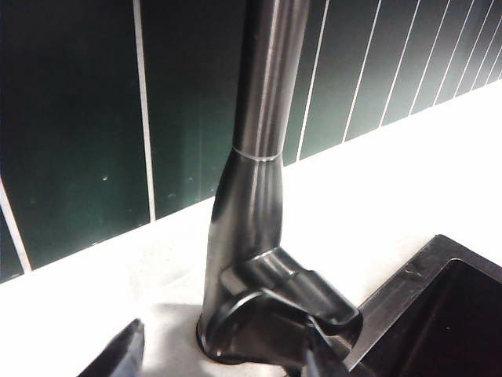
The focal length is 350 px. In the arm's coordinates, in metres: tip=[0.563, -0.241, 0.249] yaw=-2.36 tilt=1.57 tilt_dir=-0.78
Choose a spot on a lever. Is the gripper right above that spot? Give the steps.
Lever: at (298, 291)
Where the gripper would land: (222, 332)
Error right in the image ≈ 0.029 m
Error up in the image ≈ 0.060 m
Image right, in the arm's axes = (cos(yaw), sin(yaw)) = (cos(-2.36), sin(-2.36)) = (-0.710, -0.704)
Image up, in the arm's axes = (-sin(yaw), cos(yaw)) = (0.704, -0.710)
Move = error right * image right + error up * image up = 0.029 * (-0.710, -0.704) + 0.060 * (0.704, -0.710) = (0.022, -0.063) m
Goal = tip + move = (0.563, -0.241) + (0.022, -0.063) = (0.585, -0.304) m
Distance to move = sqrt(0.022^2 + (-0.063)^2) = 0.067 m
Lined up (within 0.02 m)? 0.067 >= 0.02, so no
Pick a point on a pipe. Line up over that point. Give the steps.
Pipe: at (263, 103)
Where the gripper would land: (222, 332)
Error right in the image ≈ 0.009 m
Error up in the image ≈ 0.086 m
Image right, in the arm's axes = (cos(yaw), sin(yaw)) = (cos(-2.36), sin(-2.36)) = (-0.710, -0.704)
Image up, in the arm's axes = (-sin(yaw), cos(yaw)) = (0.704, -0.710)
Move = error right * image right + error up * image up = 0.009 * (-0.710, -0.704) + 0.086 * (0.704, -0.710) = (0.054, -0.067) m
Goal = tip + move = (0.563, -0.241) + (0.054, -0.067) = (0.617, -0.308) m
Distance to move = sqrt(0.054^2 + (-0.067)^2) = 0.086 m
Already lined up (within 0.02 m)? 0.086 >= 0.02, so no
